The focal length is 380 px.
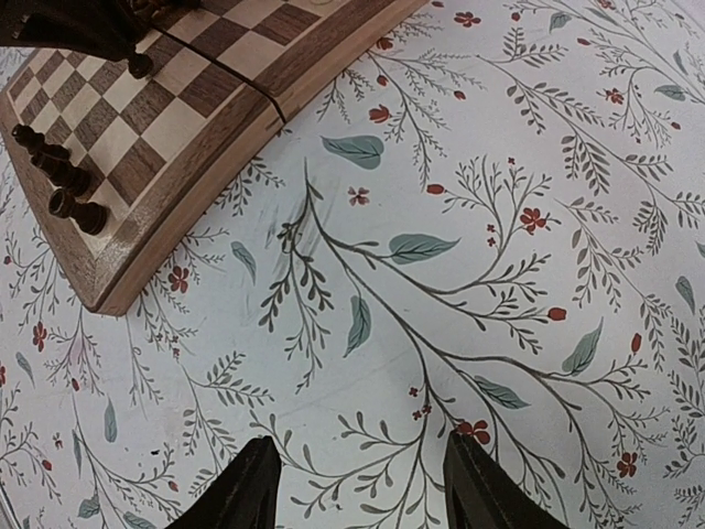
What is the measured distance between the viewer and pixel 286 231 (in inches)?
7.14

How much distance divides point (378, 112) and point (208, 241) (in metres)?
0.11

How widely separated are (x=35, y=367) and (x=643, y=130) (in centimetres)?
41.8

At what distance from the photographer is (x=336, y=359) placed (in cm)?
16.5

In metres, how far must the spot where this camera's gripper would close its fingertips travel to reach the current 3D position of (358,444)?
0.07

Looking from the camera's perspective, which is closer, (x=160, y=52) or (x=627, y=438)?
(x=627, y=438)

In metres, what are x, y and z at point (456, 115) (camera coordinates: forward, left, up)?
(0.187, -0.055, 0.079)

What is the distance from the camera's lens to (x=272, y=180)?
0.19m

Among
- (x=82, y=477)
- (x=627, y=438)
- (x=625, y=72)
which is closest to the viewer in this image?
(x=627, y=438)

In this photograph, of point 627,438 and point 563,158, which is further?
point 563,158

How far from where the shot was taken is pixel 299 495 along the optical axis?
0.15 metres

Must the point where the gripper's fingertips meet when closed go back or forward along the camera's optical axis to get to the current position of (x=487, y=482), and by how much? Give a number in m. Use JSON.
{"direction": "back", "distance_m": 0.026}

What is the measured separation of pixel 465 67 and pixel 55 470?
36.0 cm

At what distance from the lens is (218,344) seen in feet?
0.56

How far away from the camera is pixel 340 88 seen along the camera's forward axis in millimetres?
198

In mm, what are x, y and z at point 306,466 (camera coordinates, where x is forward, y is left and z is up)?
(155, 22, -94)

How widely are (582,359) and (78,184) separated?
0.913 feet

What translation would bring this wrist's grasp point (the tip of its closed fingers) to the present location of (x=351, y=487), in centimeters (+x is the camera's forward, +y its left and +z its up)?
(5.8, 0.2, -5.1)

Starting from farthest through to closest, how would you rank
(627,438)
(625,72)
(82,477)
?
1. (625,72)
2. (82,477)
3. (627,438)

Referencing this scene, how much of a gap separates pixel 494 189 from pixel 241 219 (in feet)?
0.42

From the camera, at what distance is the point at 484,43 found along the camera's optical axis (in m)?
0.20

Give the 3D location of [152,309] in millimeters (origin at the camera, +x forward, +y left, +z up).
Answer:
(180, 107, -25)

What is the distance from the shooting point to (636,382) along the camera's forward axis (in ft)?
0.48

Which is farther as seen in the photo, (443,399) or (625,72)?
(625,72)

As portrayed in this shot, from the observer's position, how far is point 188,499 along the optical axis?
0.509ft

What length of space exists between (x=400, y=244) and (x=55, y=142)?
9.17 inches

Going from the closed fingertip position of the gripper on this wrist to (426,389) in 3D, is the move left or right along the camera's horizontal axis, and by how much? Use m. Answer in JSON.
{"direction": "right", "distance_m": 0.031}
